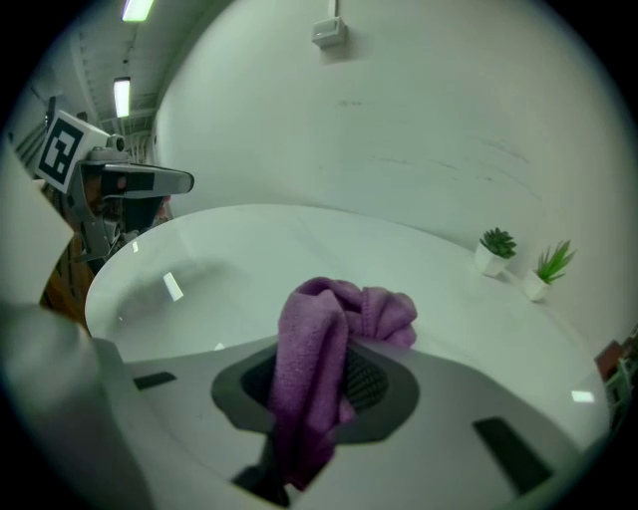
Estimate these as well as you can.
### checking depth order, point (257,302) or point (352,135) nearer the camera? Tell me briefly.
Out of point (257,302) and point (352,135), closest to the camera is point (257,302).

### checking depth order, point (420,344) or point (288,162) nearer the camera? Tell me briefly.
Out of point (420,344) and point (288,162), closest to the camera is point (420,344).

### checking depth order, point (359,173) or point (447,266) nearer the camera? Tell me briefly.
Out of point (359,173) and point (447,266), closest to the camera is point (447,266).

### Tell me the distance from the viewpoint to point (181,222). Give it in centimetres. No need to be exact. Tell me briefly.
Point (181,222) is at a depth of 39 cm.

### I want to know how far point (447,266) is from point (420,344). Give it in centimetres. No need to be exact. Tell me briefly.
The actual distance between point (447,266) and point (420,344) is close to 18 cm.

